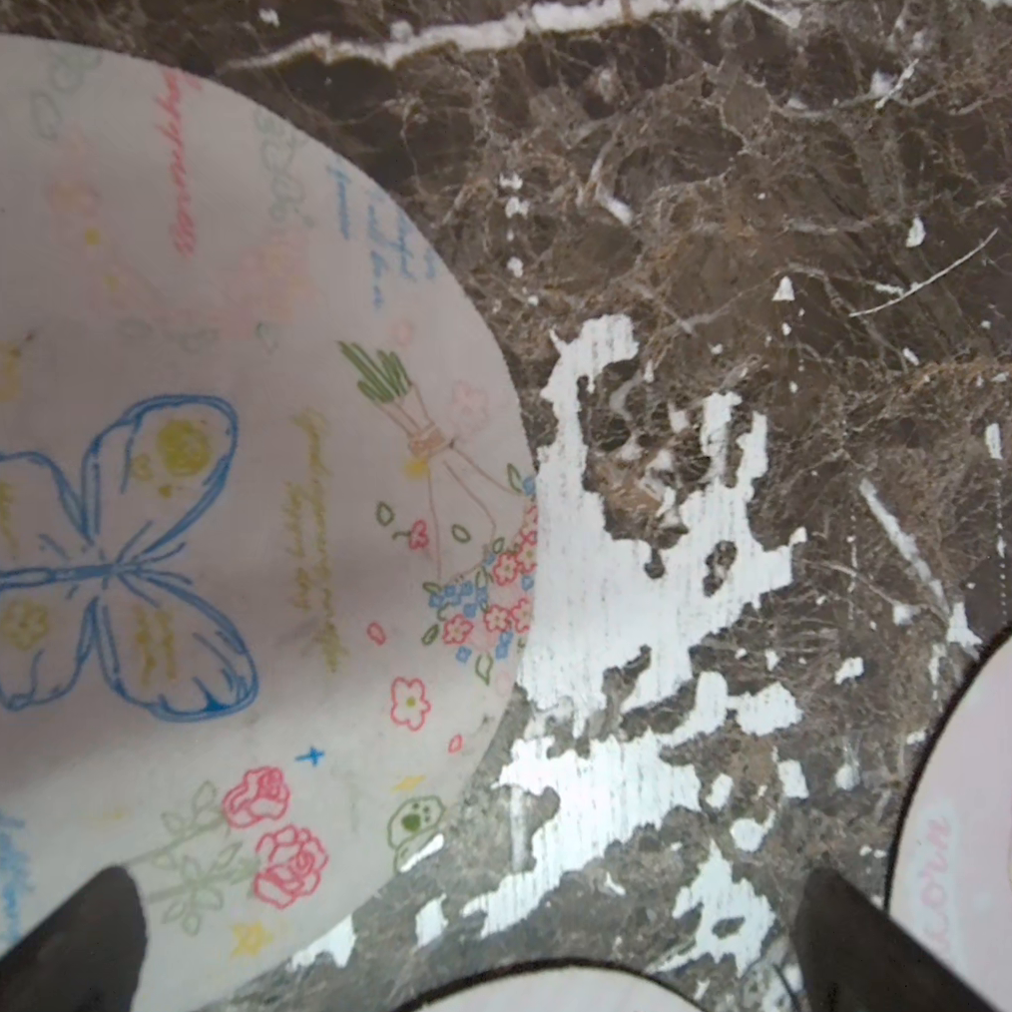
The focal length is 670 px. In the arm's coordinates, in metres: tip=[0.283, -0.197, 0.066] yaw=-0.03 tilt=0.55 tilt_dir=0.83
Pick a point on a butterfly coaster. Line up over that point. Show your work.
Butterfly coaster: pixel (47, 497)
Where the gripper would land: (377, 755)
Gap right in the picture ≈ -0.060 m
Gap up in the picture ≈ 0.053 m
Picture right, in the arm's axes = (cos(yaw), sin(yaw)) = (cos(-0.03), sin(-0.03)) = (1.000, -0.030)
Picture up, in the arm's axes = (-sin(yaw), cos(yaw)) = (0.030, 1.000)
Move = gap right * picture right + gap up * picture up = -0.060 * (1.000, -0.030) + 0.053 * (0.030, 1.000) = (-0.058, 0.055) m
New position = tip + move = (0.283, -0.197) + (-0.058, 0.055) = (0.225, -0.142) m
Distance to move = sqrt((-0.058)^2 + 0.055^2) = 0.080 m
Lined up before the move (within 0.02 m)? 0.080 >= 0.02, so no
